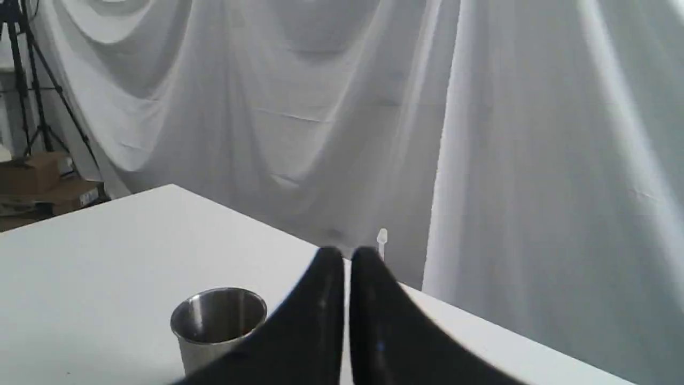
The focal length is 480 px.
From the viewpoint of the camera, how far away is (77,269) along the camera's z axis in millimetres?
735

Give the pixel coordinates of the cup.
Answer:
(218, 315)

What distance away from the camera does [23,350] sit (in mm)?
554

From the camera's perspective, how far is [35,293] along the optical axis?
66.3cm

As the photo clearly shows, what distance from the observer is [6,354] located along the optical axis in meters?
0.544

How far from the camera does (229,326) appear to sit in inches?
18.58

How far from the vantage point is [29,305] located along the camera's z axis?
0.635m

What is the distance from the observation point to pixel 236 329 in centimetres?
47.2
